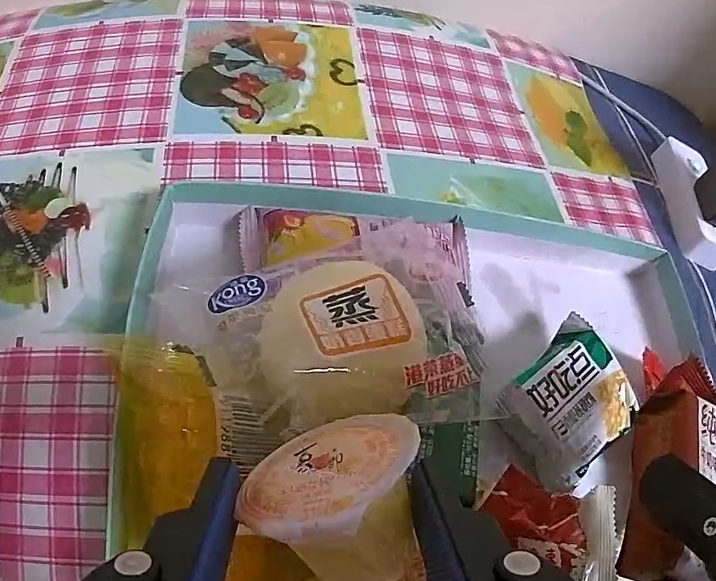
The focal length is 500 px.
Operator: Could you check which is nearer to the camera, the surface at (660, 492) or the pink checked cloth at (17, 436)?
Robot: The surface at (660, 492)
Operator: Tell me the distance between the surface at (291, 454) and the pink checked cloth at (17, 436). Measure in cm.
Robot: 13.3 cm
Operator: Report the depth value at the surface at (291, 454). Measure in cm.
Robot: 12.2 cm
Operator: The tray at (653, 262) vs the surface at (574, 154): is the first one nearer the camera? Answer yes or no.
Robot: Yes
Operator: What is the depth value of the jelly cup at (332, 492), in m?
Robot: 0.105 m
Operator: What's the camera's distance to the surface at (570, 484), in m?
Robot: 0.184 m
